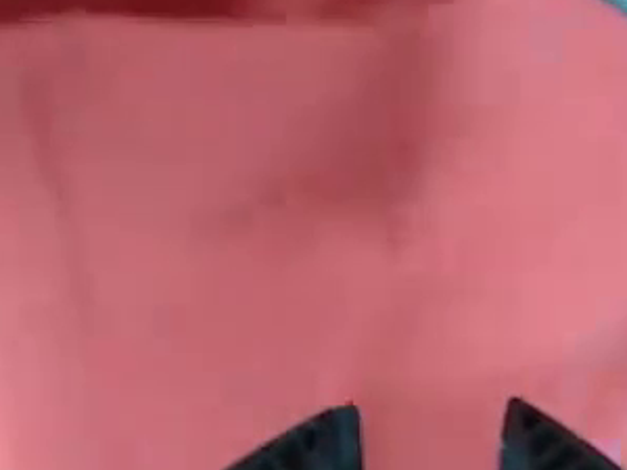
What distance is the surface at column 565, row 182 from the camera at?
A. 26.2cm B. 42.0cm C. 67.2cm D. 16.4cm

D.

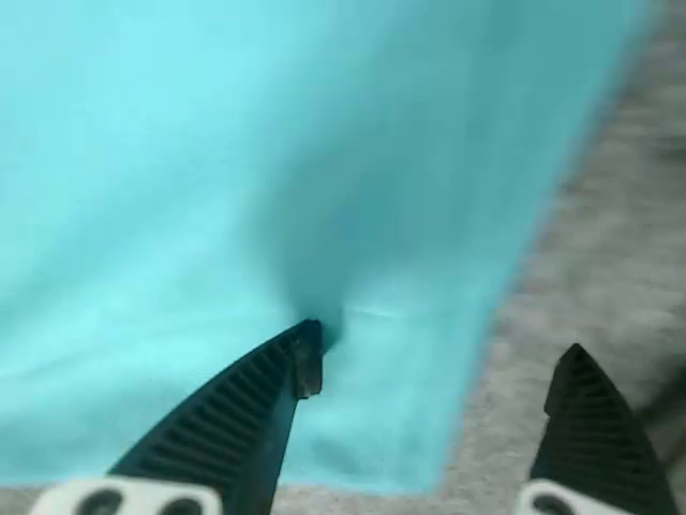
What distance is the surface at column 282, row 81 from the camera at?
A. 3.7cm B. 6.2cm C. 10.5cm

C.

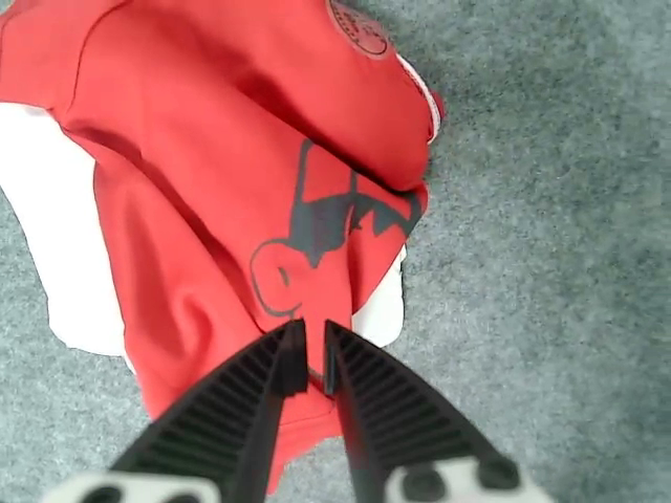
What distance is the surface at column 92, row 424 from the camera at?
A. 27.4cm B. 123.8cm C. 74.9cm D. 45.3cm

A.

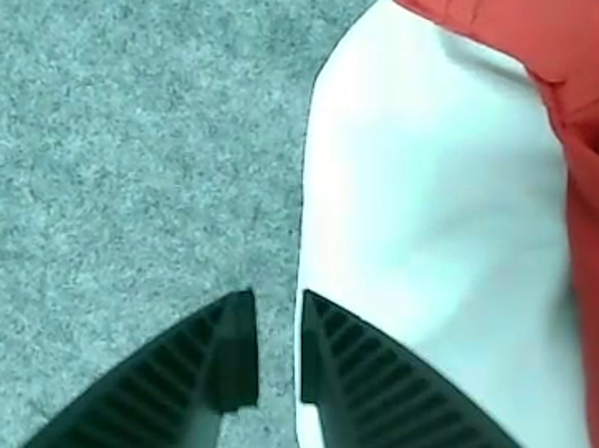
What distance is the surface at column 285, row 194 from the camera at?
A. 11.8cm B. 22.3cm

B.

